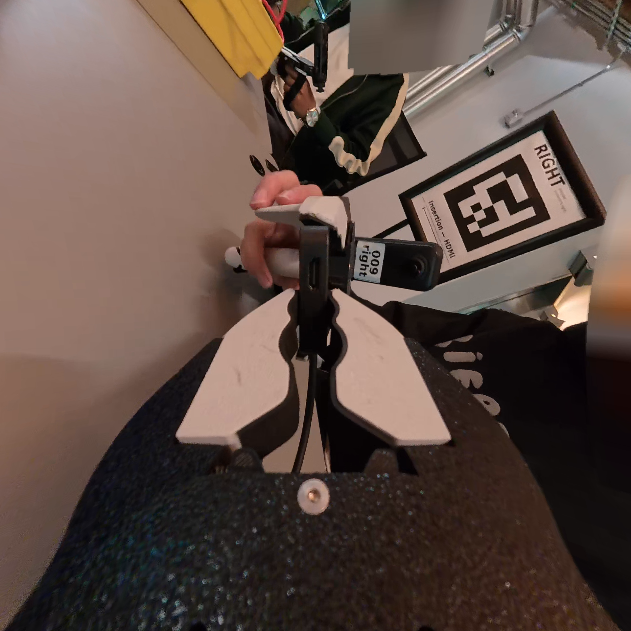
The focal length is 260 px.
What is the distance between the camera and the surface at (181,16)?

38.8 cm

Given the surface at (570,123) and the surface at (225,82), return the one closer to the camera.

The surface at (225,82)

Depth reading at the surface at (192,23)?

41.3 cm

What's the length of the vector from the surface at (181,16) to the surface at (584,101)?

363.3 cm

I'd like to know which is nearer the camera: the surface at (584,101) or the surface at (340,457).

The surface at (340,457)

Determine whether the surface at (629,91) is positioned at a distance of less than 130 cm from the camera. (Y/N)

N

If I drew a straight line from the surface at (629,91) to the surface at (570,123), how long would it be?

40.4 cm

